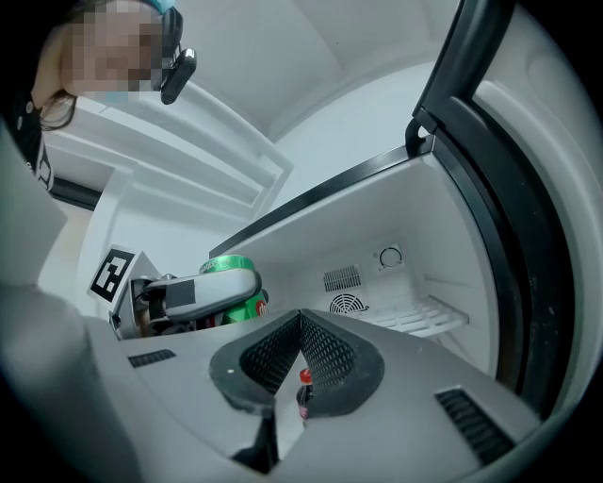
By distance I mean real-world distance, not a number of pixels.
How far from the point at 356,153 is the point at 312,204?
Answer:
My estimate is 29.4 in.
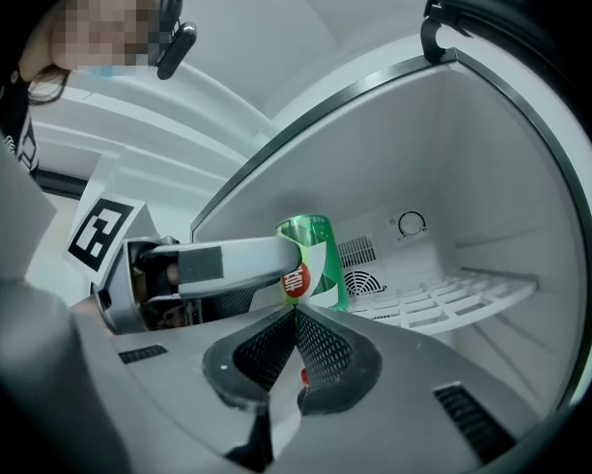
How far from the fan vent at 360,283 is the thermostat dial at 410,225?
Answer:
My estimate is 5.3 in.
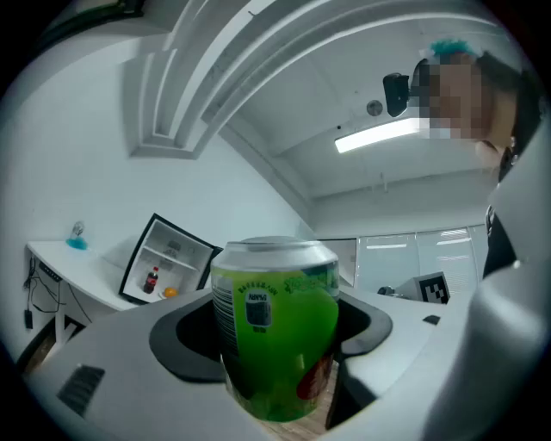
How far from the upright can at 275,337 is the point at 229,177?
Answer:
My estimate is 62.9 in.
